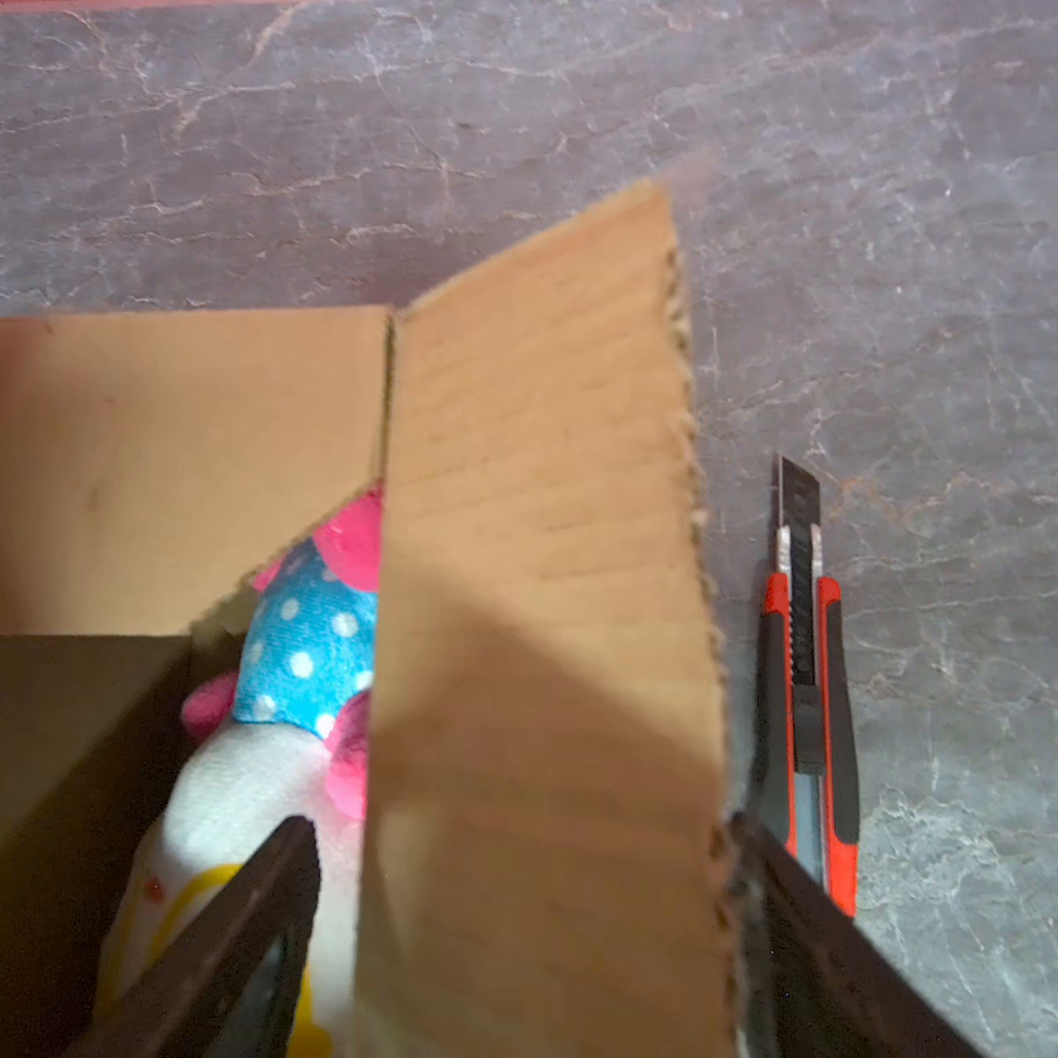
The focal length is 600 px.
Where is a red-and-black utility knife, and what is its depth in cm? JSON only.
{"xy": [805, 784], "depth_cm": 23.6}
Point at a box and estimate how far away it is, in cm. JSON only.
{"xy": [47, 482], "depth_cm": 12.4}
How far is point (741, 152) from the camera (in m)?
0.326
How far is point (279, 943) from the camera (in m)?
0.084
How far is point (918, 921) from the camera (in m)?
0.233
